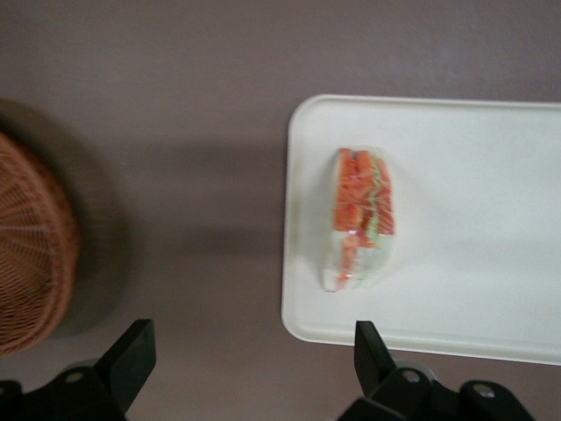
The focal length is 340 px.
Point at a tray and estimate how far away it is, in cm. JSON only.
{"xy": [491, 298], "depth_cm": 36.1}
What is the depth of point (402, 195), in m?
0.339
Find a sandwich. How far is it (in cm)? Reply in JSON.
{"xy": [360, 219], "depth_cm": 25.5}
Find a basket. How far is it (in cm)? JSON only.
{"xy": [31, 246], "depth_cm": 38.4}
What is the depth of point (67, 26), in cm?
32.4
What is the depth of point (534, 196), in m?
0.326
